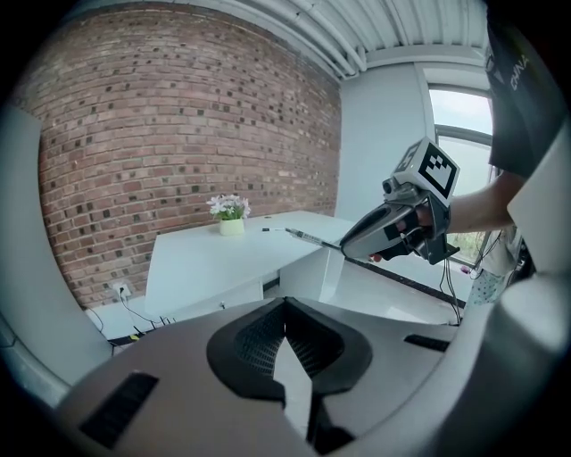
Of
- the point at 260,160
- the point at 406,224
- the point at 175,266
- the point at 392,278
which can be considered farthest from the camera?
the point at 392,278

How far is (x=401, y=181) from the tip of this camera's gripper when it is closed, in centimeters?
20.5

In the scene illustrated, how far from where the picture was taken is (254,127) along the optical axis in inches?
33.75

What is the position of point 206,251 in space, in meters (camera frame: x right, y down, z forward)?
(-0.317, 0.088, 0.498)

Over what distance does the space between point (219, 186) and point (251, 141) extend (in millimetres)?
408

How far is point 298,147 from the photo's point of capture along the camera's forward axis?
1182 mm

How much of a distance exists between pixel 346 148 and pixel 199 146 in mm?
1763

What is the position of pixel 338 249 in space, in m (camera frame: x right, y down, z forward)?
(0.078, 0.029, 0.188)

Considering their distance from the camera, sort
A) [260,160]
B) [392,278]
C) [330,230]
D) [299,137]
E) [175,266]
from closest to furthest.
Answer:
[175,266]
[330,230]
[260,160]
[299,137]
[392,278]

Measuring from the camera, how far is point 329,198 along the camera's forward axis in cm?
175.8

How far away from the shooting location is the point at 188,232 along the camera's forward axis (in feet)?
2.248

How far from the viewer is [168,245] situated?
1.686 ft

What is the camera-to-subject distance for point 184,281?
0.322m

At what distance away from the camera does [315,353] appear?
6.8 cm

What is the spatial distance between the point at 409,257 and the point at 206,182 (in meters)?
2.164

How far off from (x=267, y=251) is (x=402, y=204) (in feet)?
1.524

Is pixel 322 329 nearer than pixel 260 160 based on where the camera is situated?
Yes

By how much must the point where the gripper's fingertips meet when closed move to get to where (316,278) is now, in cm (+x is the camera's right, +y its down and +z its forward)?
(22.9, 32.4, 87.3)

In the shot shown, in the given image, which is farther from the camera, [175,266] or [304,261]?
[304,261]

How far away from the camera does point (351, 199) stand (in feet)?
5.688

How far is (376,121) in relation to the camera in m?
1.221

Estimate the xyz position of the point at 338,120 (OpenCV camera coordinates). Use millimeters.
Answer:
(727, -1481, 1479)

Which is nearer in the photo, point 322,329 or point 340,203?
point 322,329

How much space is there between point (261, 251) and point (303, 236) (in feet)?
1.183

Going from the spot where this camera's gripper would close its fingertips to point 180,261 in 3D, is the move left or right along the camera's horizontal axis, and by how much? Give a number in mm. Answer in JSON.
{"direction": "left", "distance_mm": 381}

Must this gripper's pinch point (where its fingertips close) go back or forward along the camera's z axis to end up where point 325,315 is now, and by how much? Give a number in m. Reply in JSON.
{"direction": "back", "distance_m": 0.035}

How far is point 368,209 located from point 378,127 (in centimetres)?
106.0
